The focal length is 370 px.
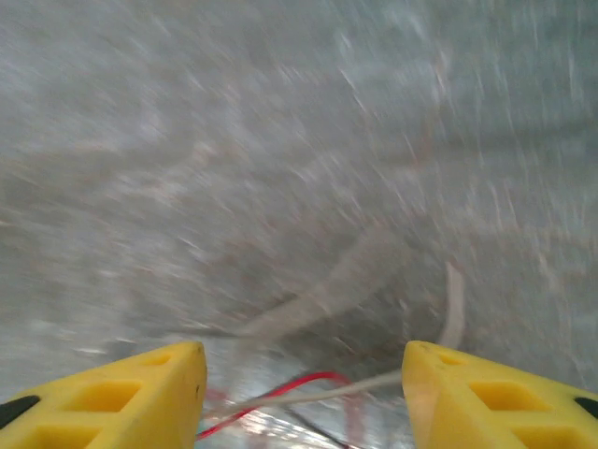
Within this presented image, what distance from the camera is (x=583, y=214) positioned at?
0.107 metres

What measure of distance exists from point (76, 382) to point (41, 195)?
11.4 cm

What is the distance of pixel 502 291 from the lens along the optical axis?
11.1 centimetres

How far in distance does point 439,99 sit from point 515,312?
71 mm

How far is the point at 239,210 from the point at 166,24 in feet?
0.266

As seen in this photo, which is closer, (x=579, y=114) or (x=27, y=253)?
(x=579, y=114)

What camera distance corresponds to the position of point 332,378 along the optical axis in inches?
4.77

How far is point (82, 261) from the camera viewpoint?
14.6 centimetres

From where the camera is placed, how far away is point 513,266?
11.1 centimetres

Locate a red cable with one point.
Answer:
(301,383)

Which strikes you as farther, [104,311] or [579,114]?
[104,311]

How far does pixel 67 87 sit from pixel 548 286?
0.194m

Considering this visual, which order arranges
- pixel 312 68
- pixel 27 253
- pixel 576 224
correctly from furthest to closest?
pixel 27 253
pixel 312 68
pixel 576 224

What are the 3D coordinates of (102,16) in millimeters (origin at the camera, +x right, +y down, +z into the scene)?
(-83, -85, 150)

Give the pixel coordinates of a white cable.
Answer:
[373, 383]

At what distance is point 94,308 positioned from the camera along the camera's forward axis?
0.143m

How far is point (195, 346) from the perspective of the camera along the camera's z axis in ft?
0.286

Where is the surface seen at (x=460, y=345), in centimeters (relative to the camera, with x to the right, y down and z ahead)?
(4.9, 3.9, 11.3)

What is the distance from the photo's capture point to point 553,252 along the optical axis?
10.9 centimetres
